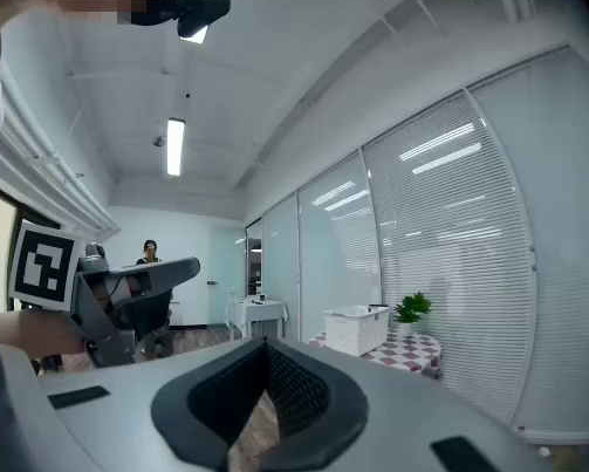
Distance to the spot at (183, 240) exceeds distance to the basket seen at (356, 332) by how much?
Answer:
2.66 metres.
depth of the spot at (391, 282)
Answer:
1.37 metres.
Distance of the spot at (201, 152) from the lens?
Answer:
3.12 metres.
